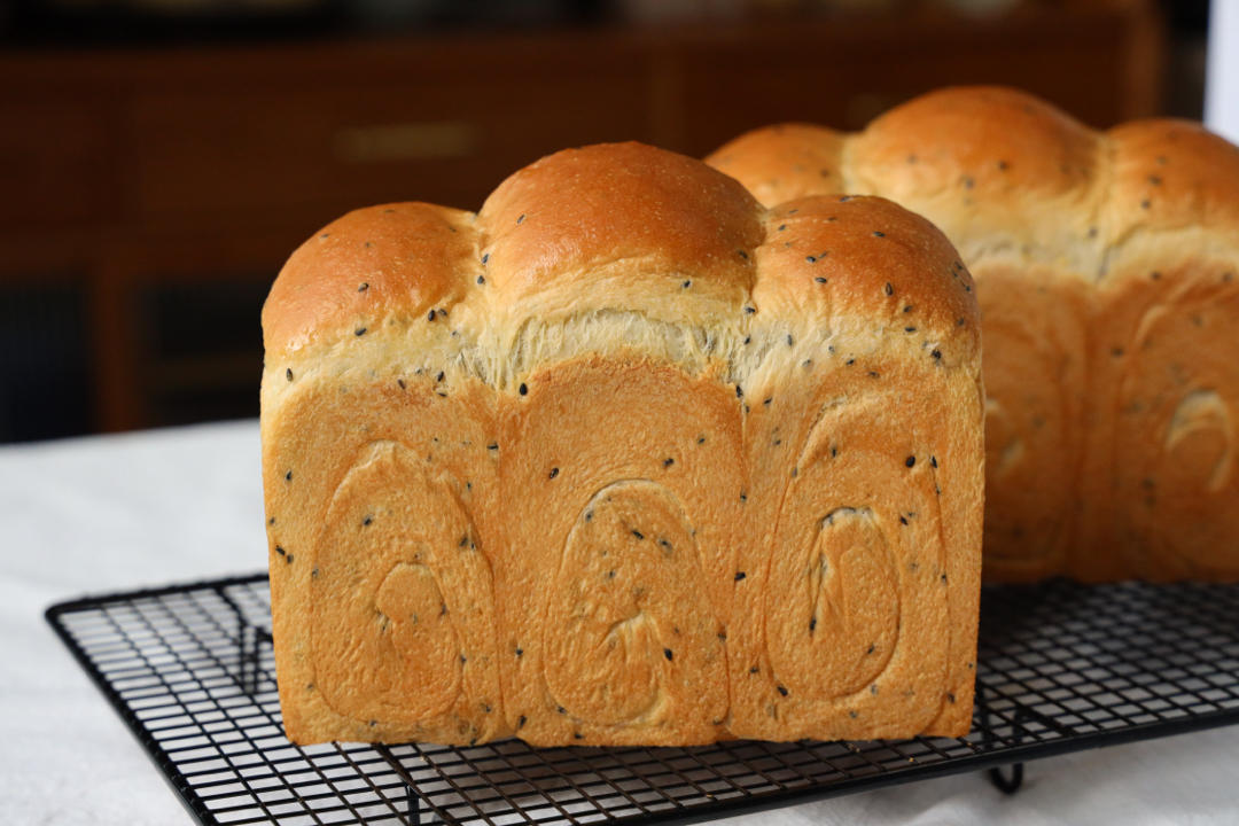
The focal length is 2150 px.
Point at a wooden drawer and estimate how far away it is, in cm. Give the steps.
Position in the image: (369, 141)
Edge pixels: (139, 164), (645, 111)
Span in the image = sqrt((645 - 139)^2 + (164 - 111)^2) = 509 px
Real span: about 48.1 cm
Distance from the camera = focal length * real span / span in the image = 2150 * 48.1 / 509 = 203.2 cm
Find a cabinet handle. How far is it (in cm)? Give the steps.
Position in the image: (407, 141)
Edge pixels: (335, 146), (481, 138)
Span in the image = sqrt((481 - 335)^2 + (146 - 138)^2) = 146 px
Real span: about 14.0 cm
Distance from the camera = focal length * real span / span in the image = 2150 * 14.0 / 146 = 206.2 cm
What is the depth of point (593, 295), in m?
1.089
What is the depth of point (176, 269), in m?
2.004
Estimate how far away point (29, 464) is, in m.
1.397
